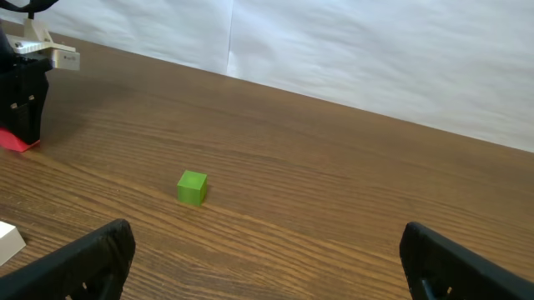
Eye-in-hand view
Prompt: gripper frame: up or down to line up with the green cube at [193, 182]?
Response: down

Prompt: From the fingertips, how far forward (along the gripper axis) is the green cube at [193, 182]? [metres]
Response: 0.184

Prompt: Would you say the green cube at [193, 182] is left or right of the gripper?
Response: left

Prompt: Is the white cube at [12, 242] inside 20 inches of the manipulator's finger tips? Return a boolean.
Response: true

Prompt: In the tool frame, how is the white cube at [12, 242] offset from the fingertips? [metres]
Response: 0.214 left, 0.100 down and 0.088 forward

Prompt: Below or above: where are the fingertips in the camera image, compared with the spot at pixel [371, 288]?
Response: above

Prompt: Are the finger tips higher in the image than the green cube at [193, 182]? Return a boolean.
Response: false

